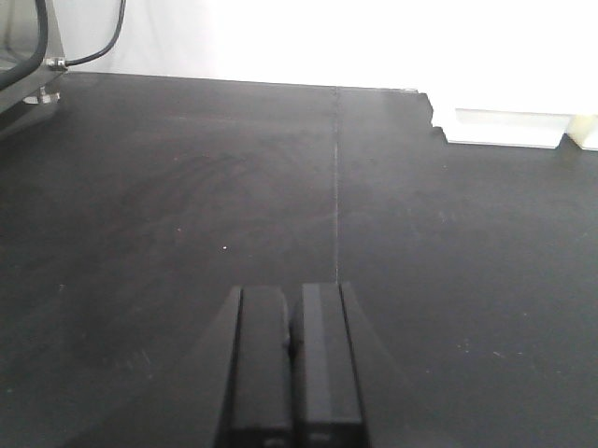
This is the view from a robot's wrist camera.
> Depth difference? the spot at pixel (255, 43) vs. the spot at pixel (78, 410).
A. 133.0 cm
B. 79.6 cm
C. 47.6 cm
C. 47.6 cm
> Depth difference? the spot at pixel (501, 120) vs. the spot at pixel (91, 202).
A. 6.7 cm
B. 27.1 cm
C. 10.7 cm
D. 17.0 cm
C. 10.7 cm
> Depth difference? the spot at pixel (550, 148) vs. the spot at pixel (539, 254).
A. 17.5 cm
B. 27.7 cm
C. 44.0 cm
A. 17.5 cm
